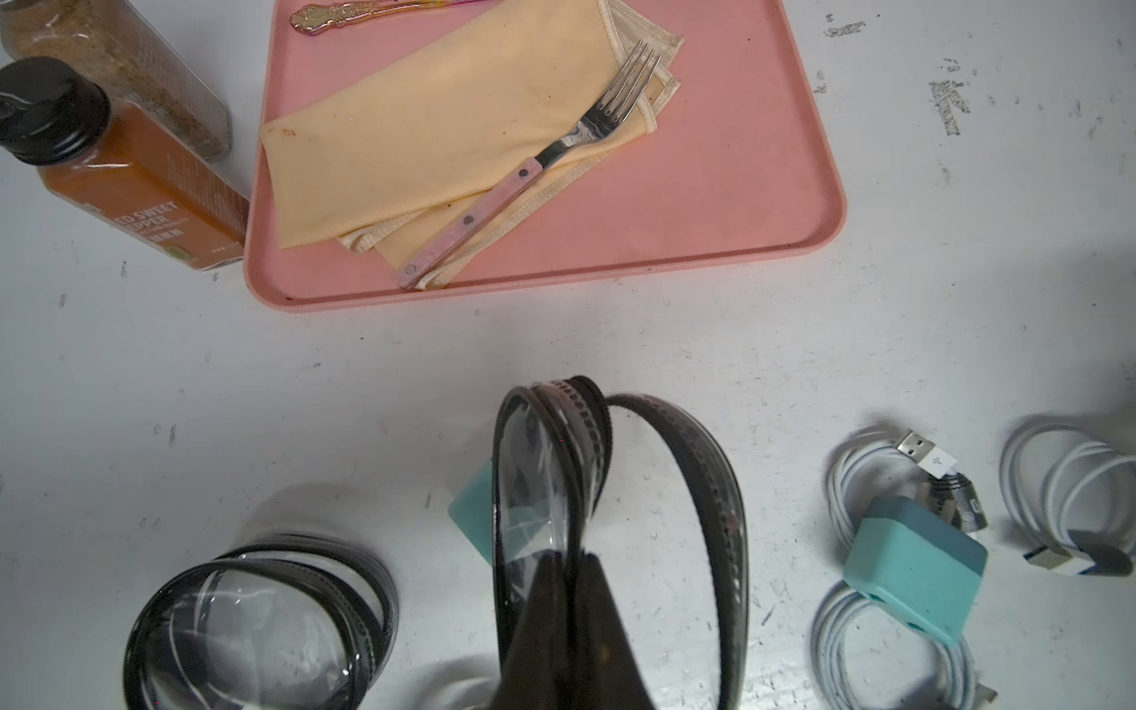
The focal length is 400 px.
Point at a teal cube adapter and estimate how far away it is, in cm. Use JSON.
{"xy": [917, 565], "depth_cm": 18.0}
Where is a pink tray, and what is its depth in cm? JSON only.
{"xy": [723, 188], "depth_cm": 26.8}
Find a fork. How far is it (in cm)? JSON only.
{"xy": [609, 112], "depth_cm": 27.4}
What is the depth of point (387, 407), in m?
0.237
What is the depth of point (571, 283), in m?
0.255
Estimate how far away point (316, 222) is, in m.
0.248
